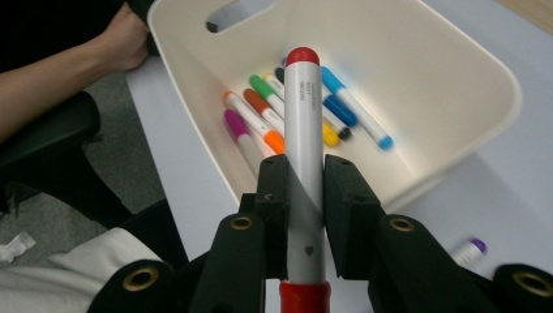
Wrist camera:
Distance, pixel <60, 283> to pixel <408, 42> in inches? Tell me briefly.

Just about 18.1 inches.

Distance, pixel <403, 245> to pixel <333, 161> in inches? Tell me briefly.

Just about 1.8 inches.

Distance, pixel <249, 13> to pixel <475, 90> in inches? Tell me briefly.

Just about 14.3 inches.

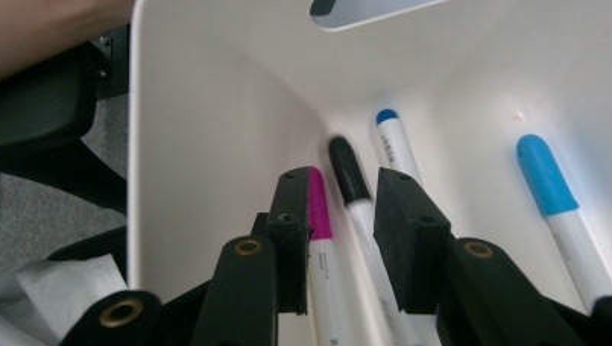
Distance, pixel <406, 184> to pixel <539, 82> in inches? Tell me briefly.

Just about 5.9 inches.

Distance, pixel <193, 160> to pixel <228, 155> in inches? Tell me briefly.

Just about 1.0 inches.

Distance, pixel <100, 125> to pixel <588, 17> in inches? Tell me briefly.

Just about 49.8 inches.

